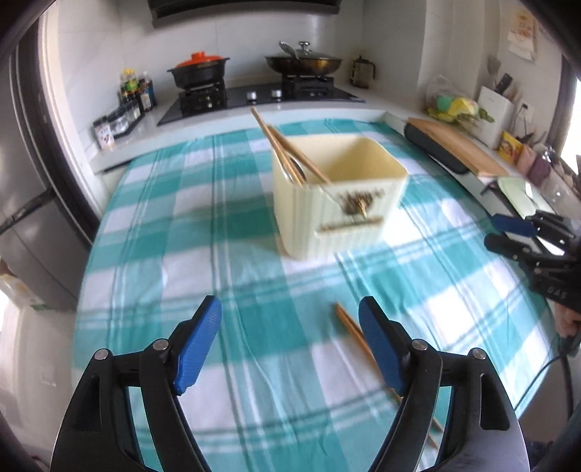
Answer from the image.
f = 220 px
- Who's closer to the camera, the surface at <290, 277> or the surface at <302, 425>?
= surface at <302, 425>
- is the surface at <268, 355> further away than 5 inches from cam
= Yes.
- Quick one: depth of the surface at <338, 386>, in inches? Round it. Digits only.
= 8
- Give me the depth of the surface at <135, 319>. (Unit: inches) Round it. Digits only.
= 10
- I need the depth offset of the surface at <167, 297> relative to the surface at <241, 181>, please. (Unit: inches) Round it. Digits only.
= -7
